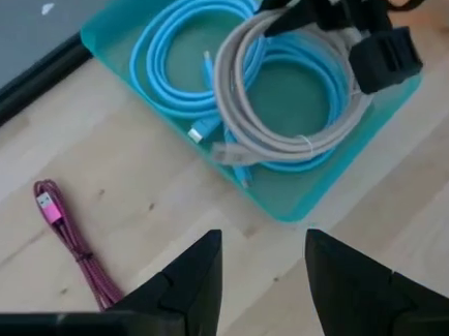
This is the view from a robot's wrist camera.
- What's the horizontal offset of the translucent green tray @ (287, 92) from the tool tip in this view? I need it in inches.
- right 1.9 inches
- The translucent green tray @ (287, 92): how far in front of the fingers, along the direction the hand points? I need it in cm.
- about 26.5 centimetres
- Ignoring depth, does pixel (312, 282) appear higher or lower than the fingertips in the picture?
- lower
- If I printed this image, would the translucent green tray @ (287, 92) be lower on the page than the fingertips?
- no
